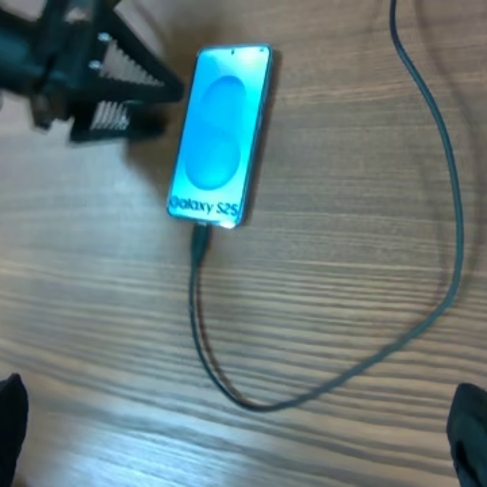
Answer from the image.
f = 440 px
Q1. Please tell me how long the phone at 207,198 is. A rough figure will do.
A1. 15 centimetres

